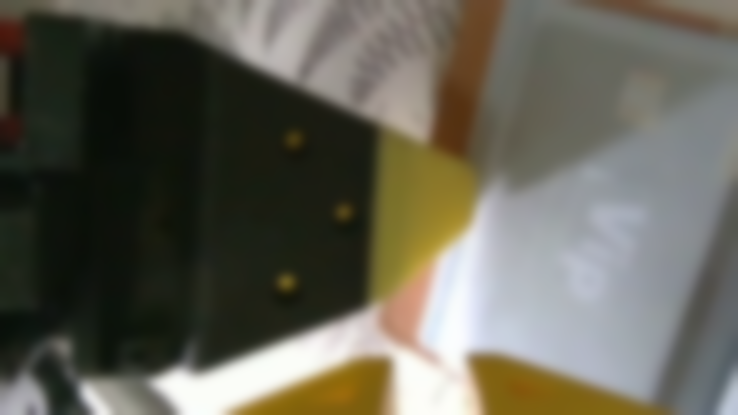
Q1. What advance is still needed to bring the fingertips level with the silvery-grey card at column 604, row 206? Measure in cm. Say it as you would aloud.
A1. Six centimetres.

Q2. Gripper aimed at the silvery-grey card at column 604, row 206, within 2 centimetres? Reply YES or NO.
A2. NO.

